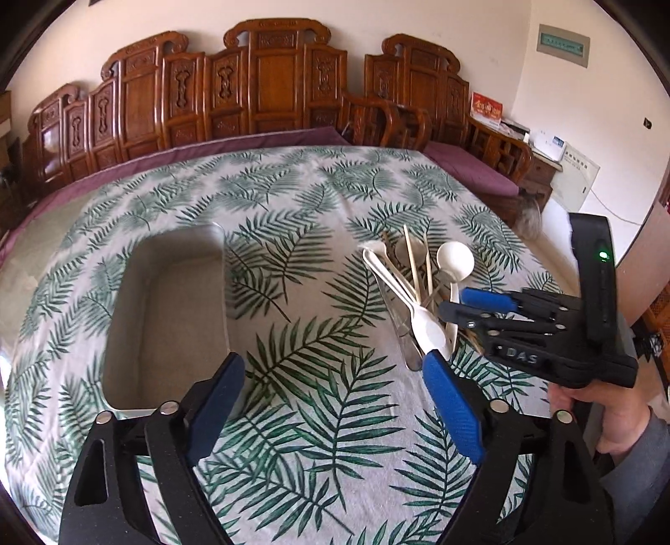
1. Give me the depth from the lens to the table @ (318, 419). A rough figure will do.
8 inches.
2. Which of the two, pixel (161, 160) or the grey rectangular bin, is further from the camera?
Pixel (161, 160).
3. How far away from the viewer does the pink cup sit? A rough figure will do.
Not visible.
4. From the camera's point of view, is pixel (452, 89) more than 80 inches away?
No.
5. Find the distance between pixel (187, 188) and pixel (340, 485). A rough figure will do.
21 inches.
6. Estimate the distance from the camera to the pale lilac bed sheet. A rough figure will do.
Not in frame.
